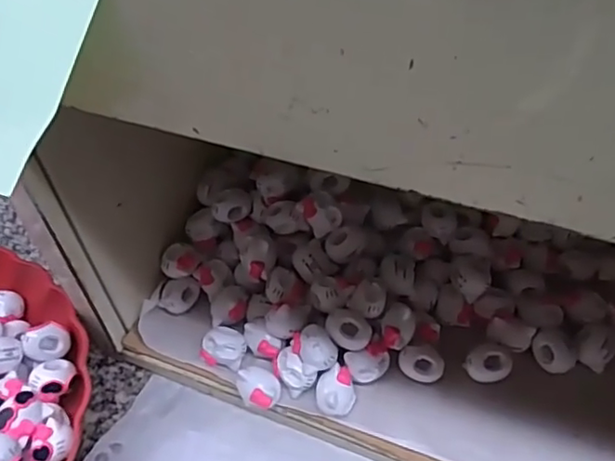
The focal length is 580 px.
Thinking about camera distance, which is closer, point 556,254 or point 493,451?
point 493,451

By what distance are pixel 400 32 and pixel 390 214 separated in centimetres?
24.3

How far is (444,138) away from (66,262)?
215mm

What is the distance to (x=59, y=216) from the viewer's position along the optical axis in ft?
0.898

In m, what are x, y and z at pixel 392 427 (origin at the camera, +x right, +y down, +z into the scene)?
(0.046, 0.106, 0.315)

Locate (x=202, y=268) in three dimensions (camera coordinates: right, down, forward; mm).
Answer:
(-67, 24, 369)

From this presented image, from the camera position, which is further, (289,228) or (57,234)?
(289,228)

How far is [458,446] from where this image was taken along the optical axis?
30.7 cm

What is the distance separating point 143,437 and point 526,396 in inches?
8.57

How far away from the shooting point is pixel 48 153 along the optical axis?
0.835 feet

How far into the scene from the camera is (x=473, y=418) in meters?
0.318

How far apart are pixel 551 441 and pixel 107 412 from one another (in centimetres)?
25.4

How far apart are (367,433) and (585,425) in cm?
12.0

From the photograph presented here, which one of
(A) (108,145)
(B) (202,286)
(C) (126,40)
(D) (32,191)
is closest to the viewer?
(C) (126,40)

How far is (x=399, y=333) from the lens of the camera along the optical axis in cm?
32.5

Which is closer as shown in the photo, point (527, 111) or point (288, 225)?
point (527, 111)

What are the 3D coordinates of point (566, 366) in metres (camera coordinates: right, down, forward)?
(0.146, 0.077, 0.330)

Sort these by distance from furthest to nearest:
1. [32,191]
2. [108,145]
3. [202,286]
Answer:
[202,286], [108,145], [32,191]

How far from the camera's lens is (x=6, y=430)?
11.41 inches

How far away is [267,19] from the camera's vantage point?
0.469 feet

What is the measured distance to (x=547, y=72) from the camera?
123 mm

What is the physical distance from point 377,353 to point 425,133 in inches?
8.04

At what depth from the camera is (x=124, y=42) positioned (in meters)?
0.161
